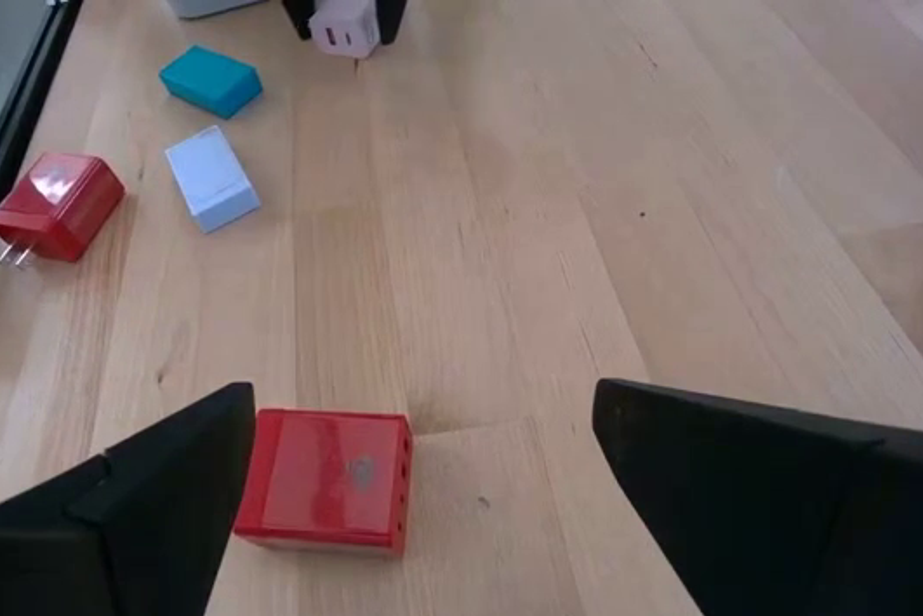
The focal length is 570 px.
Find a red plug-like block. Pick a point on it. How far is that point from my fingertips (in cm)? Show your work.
Where the fingertips would meet: at (434, 408), depth ≈ 10.9 cm
Red plug-like block: at (324, 502), depth ≈ 18.7 cm
Forward = object depth - fingertip depth = 18.7 - 10.9 = 7.8 cm
Right of the fingertips ≈ -2.9 cm
Down from the fingertips ≈ 4.5 cm
Total distance = √(forward² + right² + down²) = √(7.8² + (-2.9)² + 4.5²) = 9.5 cm
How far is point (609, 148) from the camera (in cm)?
28.4
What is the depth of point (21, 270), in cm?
31.6
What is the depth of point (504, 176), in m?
0.29
